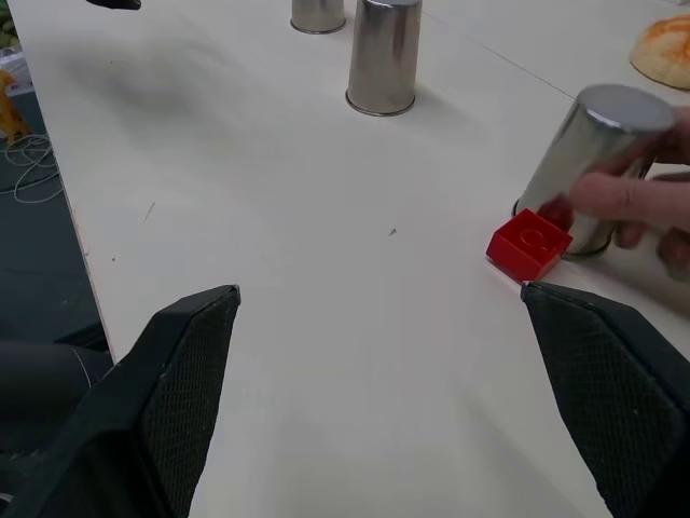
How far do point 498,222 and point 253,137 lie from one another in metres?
0.184

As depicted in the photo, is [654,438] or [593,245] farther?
[593,245]

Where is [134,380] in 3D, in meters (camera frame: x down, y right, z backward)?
(0.018, -0.030, -0.062)

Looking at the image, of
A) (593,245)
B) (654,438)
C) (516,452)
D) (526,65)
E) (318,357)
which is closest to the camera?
(654,438)

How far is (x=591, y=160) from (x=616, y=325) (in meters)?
0.164

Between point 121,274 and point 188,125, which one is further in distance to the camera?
point 188,125

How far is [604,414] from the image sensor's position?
0.072 meters

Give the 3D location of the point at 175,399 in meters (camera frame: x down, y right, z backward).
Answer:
(0.022, -0.026, -0.066)

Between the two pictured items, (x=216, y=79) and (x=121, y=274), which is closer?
(x=121, y=274)

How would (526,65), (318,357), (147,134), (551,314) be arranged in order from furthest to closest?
(526,65), (147,134), (318,357), (551,314)

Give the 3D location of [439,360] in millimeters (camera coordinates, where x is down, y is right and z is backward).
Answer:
(49, 48, -204)

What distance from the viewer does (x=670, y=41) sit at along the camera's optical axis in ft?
1.213

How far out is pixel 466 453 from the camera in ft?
0.557

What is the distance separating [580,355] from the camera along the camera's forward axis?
0.079 meters

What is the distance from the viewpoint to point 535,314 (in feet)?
0.326

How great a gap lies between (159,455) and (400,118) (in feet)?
1.042

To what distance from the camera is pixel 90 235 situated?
0.836ft

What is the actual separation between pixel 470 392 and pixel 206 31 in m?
0.418

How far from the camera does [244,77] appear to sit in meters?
0.371

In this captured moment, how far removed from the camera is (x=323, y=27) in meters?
0.427

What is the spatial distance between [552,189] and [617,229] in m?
0.046

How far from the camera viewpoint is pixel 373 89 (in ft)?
1.066

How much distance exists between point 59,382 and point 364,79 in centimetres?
37.3
